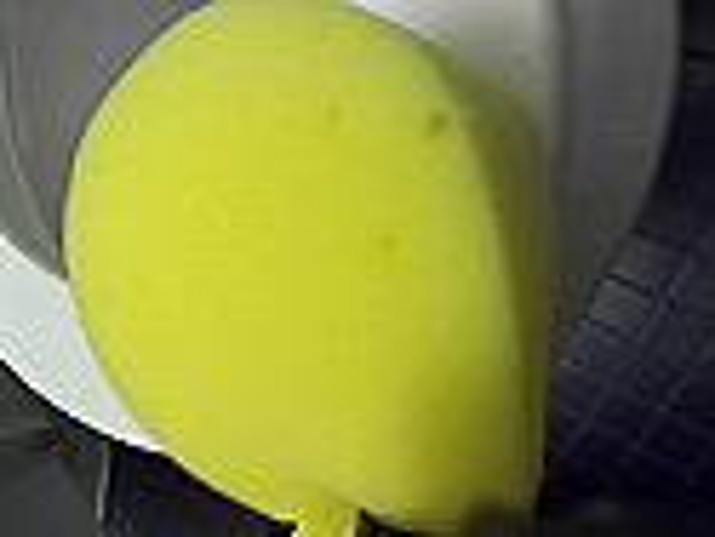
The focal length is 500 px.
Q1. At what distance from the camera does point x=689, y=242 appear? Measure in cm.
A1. 47.6 cm

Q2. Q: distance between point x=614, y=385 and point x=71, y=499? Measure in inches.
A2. 39.4 in

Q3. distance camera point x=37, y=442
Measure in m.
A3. 0.966 m

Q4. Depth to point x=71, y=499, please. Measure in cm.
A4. 95.9 cm

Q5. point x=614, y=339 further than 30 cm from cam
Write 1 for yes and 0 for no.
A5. 1

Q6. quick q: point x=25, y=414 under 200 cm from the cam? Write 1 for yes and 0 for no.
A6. 1

